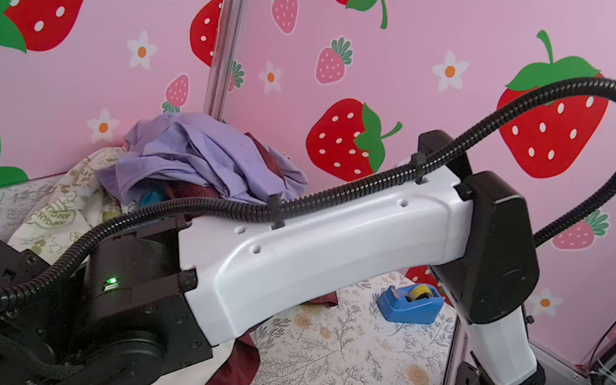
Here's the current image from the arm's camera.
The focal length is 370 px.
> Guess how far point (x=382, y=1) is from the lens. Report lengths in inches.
27.8 in.
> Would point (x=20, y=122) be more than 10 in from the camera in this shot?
Yes.
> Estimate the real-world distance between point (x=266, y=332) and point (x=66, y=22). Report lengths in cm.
51.9 cm.
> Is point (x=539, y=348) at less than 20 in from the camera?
No.
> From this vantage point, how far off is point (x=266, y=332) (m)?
0.515 m.
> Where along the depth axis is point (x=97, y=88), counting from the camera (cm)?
70.8 cm.
